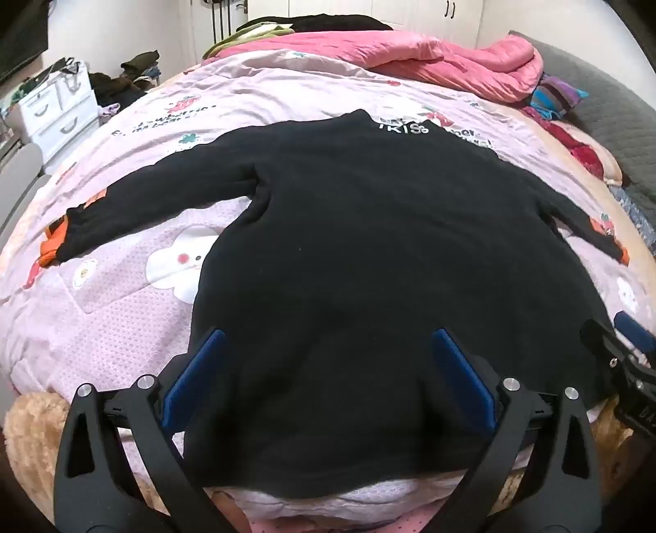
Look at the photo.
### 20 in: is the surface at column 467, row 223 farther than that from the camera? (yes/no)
no

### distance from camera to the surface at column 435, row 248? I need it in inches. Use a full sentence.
The surface at column 435, row 248 is at a depth of 8.2 in.

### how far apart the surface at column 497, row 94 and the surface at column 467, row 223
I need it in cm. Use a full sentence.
The distance separating the surface at column 497, row 94 and the surface at column 467, row 223 is roughly 114.6 cm.

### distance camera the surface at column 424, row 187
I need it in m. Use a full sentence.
The depth of the surface at column 424, row 187 is 0.265 m.

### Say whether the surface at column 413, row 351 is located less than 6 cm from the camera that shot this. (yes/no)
no

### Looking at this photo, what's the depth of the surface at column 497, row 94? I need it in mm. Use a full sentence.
The surface at column 497, row 94 sits 795 mm from the camera.

